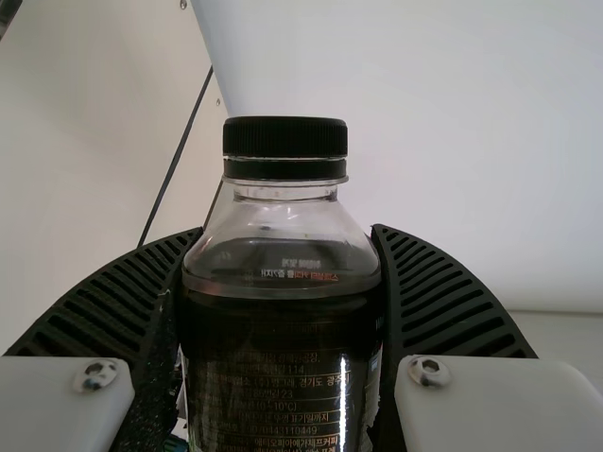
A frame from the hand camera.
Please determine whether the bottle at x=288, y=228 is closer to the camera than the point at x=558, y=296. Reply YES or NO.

YES

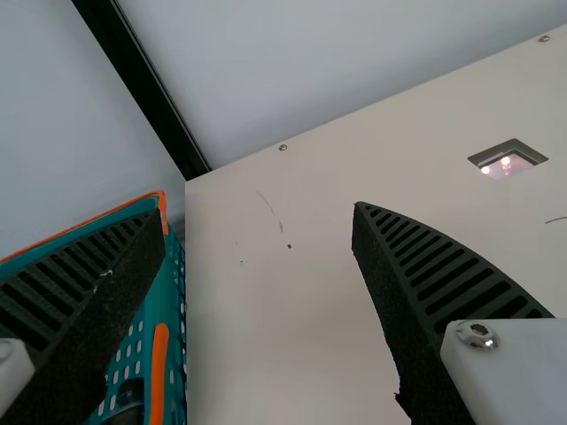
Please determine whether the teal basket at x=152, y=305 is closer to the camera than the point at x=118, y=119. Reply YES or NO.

YES

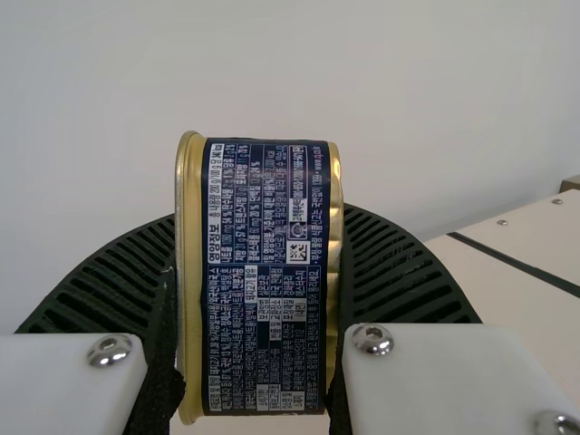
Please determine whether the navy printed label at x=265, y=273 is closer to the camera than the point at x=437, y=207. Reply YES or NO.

YES

